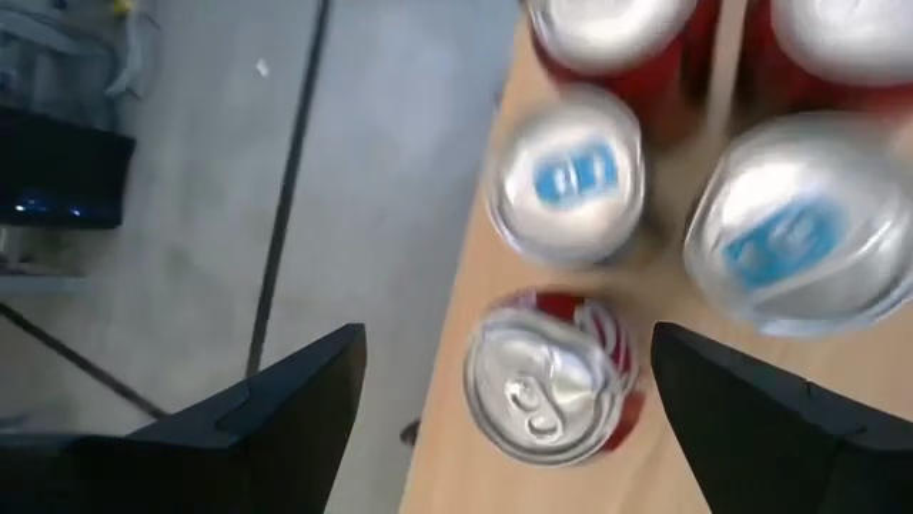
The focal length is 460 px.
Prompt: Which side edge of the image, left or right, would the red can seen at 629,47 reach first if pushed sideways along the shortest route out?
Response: right

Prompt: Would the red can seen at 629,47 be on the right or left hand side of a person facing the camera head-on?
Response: left

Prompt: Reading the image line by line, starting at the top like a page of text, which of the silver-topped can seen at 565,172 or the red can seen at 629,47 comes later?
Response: the silver-topped can

